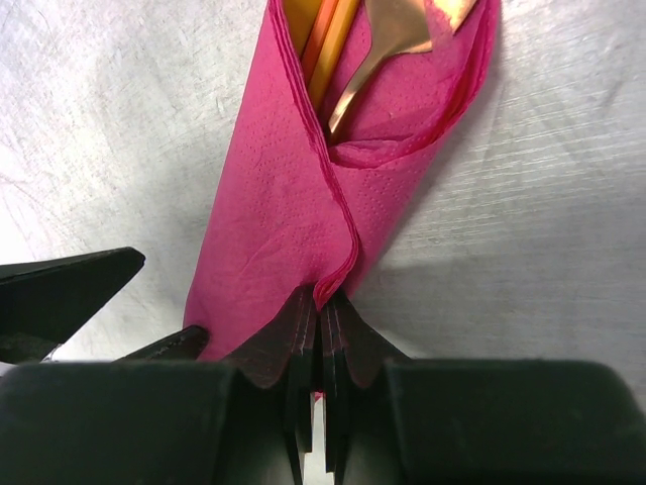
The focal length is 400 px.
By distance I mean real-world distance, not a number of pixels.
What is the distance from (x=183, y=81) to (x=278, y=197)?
0.070 m

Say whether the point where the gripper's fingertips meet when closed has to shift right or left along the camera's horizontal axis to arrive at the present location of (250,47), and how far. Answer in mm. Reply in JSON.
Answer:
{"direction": "left", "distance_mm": 20}

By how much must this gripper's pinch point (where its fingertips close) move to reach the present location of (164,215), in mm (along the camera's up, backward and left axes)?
(32, -55, 78)

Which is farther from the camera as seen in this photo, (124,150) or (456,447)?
(124,150)

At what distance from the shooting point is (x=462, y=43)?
89 mm

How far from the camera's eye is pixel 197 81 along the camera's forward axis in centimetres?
15.0

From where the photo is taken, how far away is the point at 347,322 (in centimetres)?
10.2

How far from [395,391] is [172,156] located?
0.171 metres

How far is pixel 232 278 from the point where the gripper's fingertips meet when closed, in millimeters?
32

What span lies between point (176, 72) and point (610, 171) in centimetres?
14.8

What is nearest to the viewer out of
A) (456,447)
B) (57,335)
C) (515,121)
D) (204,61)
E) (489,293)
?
(456,447)

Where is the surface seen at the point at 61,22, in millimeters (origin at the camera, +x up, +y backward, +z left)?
(106, -190, 126)

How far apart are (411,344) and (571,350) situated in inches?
1.94

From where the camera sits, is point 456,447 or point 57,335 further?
point 57,335

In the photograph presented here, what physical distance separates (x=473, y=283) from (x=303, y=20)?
0.283ft

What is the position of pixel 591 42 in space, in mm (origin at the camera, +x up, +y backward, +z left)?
(40, -79, -54)

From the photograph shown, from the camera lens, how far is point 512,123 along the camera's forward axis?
0.304 feet

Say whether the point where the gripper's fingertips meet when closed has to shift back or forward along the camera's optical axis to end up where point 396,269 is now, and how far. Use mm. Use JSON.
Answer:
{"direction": "back", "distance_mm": 19}

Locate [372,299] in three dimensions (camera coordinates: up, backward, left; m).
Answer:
(-0.021, -0.141, -0.018)

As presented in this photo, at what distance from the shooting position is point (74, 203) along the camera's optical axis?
10.62 inches

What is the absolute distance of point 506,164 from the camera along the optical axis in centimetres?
9.7

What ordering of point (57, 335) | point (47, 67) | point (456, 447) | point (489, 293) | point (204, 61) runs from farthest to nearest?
point (47, 67), point (57, 335), point (204, 61), point (489, 293), point (456, 447)

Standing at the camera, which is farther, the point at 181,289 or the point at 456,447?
the point at 181,289

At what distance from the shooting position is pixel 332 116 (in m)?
0.110

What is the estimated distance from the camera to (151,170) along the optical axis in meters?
0.194

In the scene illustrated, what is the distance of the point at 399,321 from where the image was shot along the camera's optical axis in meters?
0.138
